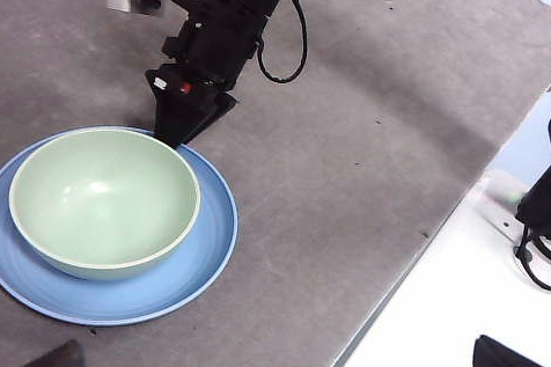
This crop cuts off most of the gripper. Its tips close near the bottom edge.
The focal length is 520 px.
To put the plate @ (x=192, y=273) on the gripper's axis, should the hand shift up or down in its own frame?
Down
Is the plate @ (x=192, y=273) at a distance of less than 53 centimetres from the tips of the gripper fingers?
Yes
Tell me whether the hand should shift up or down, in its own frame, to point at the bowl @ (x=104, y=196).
Down
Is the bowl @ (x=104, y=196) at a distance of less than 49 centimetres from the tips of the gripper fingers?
Yes
